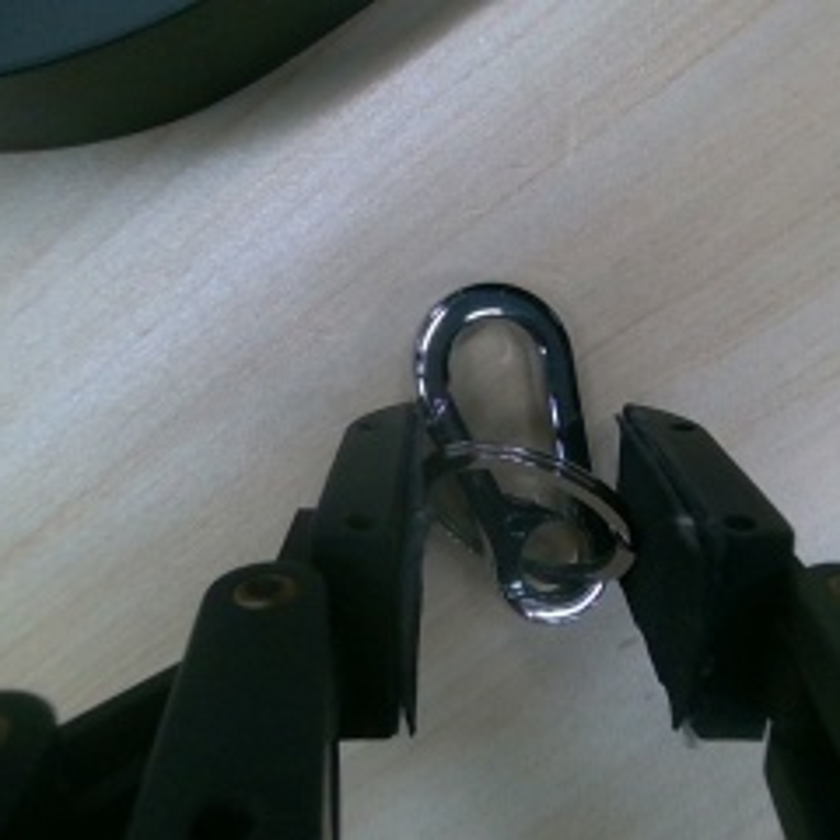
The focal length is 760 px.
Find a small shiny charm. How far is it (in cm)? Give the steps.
Position in the image: (554, 537)
Edge pixels: (457, 295), (566, 617)
Apparent span = √((566 - 457)² + (617 - 295)²) = 340 px
Physical span ≈ 4.6 cm
Distance = focal length × physical span / apparent span = 760 × 4.6 / 340 = 10.3 cm
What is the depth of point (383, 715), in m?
0.076
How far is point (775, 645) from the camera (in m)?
0.076
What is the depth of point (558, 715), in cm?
12.2
